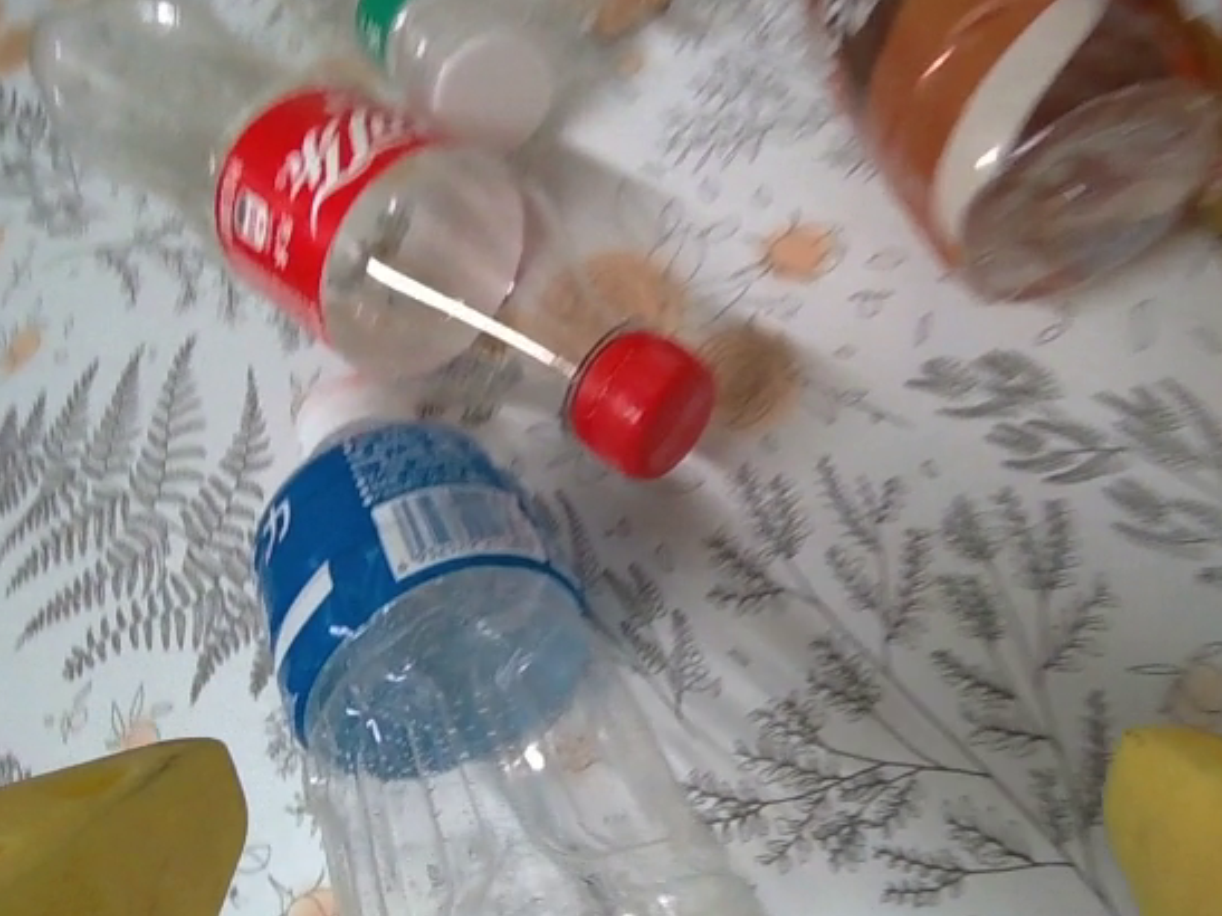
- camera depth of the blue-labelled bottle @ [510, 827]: 0.194 m
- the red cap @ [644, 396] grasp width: 0.030 m
